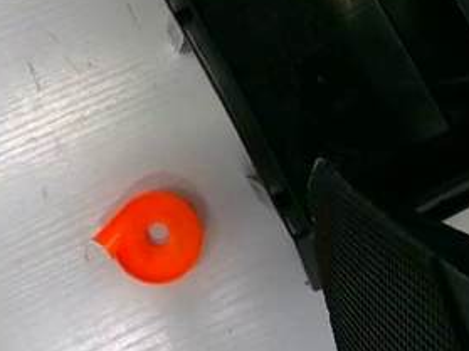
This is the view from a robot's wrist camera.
**Question:** Looking at this image, is the orange disc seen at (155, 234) narrow enough for a gripper whose fingers open to 2 centimetres?
A) No
B) Yes
**Answer:** A) No

**Question:** hey, quick one: which side does the orange disc need to scoot toward to be centred horizontally in the picture?
A) right
B) left
**Answer:** A) right

